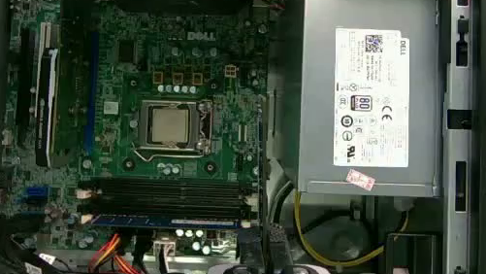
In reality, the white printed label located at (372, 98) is 4 centimeters wide.
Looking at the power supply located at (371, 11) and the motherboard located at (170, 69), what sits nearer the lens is the power supply.
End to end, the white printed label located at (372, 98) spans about 8 centimeters.
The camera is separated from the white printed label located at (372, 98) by 22 centimeters.
